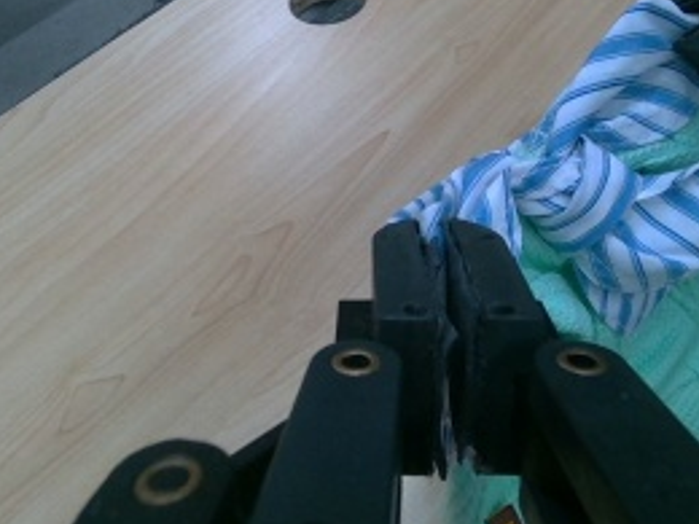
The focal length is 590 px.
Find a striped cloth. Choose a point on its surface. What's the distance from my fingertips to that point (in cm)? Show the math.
Where the fingertips would meet: pixel (421, 275), depth ≈ 11.4 cm
Striped cloth: pixel (641, 227), depth ≈ 12.4 cm
Forward = object depth - fingertip depth = 12.4 - 11.4 = 1.0 cm
Right of the fingertips ≈ 4.8 cm
Down from the fingertips ≈ -1.0 cm
Straight-line distance = √(forward² + right² + down²) = √(1.0² + 4.8² + (-1.0)²) = 5.0 cm
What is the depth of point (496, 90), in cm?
31.2
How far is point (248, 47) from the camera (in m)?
0.347
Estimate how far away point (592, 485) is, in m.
0.055
